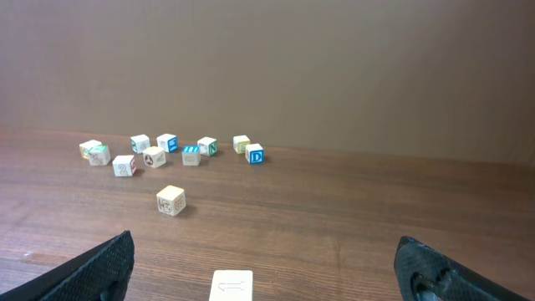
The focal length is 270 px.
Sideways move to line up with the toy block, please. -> 137 mm to the left.
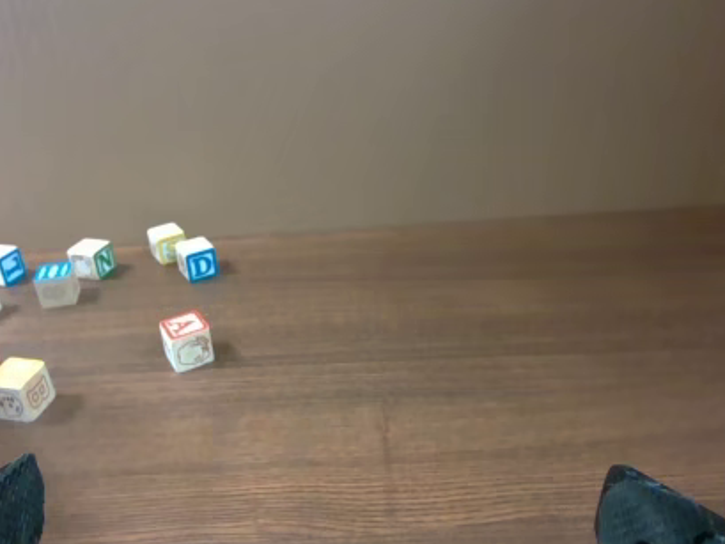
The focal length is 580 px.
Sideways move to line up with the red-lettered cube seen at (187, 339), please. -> 99 mm to the left.
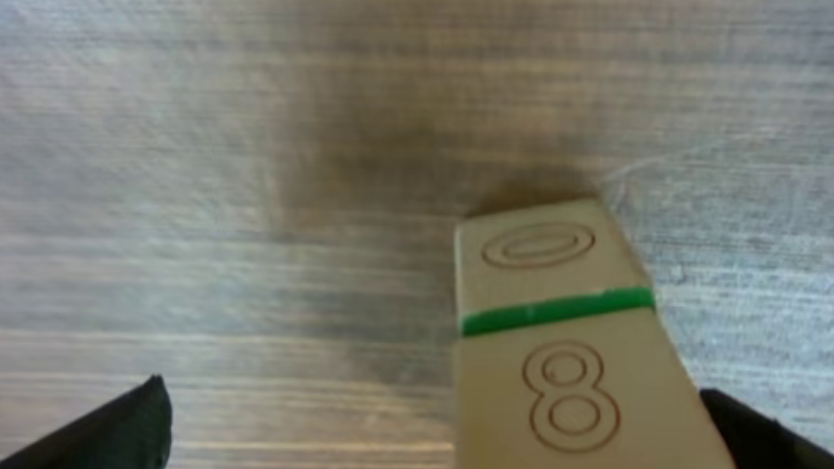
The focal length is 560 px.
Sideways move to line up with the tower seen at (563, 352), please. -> 20 mm to the right.
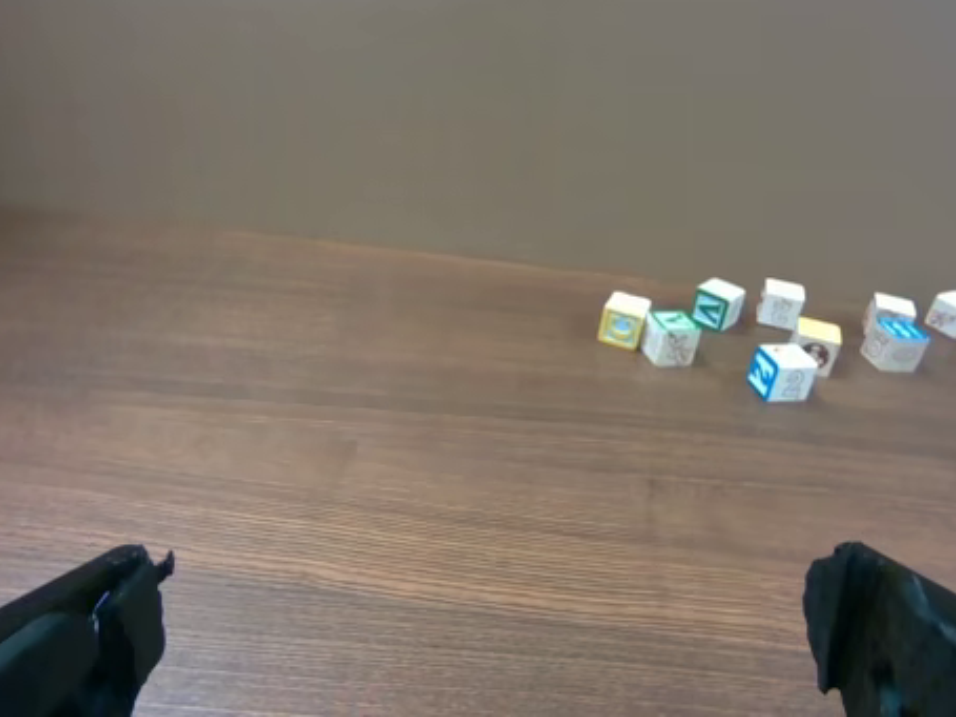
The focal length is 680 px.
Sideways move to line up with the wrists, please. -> 48 mm to the right.
